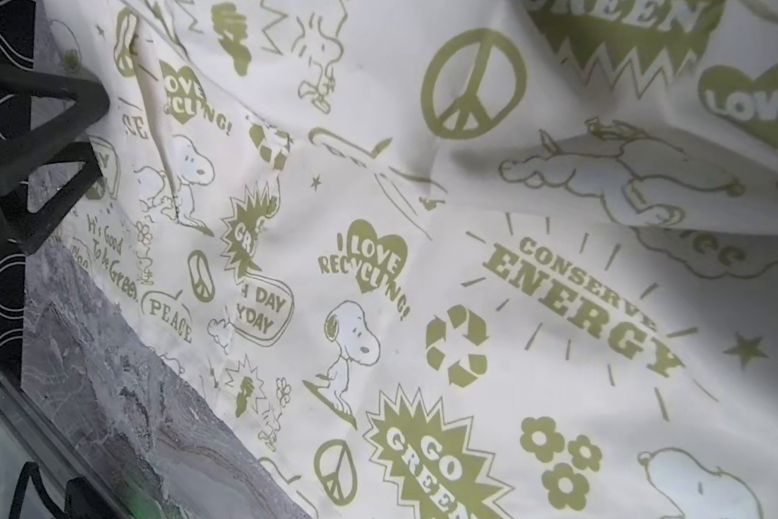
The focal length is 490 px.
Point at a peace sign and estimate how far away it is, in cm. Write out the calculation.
Pixel: (460, 121)
Endpoints: (440, 49), (501, 120)
Span in pixels = √((501 - 440)² + (120 - 49)²) = 94 px
True span ≈ 2.6 cm
Depth = focal length × true span / span in pixels = 490 × 2.6 / 94 = 13.6 cm
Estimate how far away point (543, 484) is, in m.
0.191
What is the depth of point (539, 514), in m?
0.194
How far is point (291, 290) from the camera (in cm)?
26.5
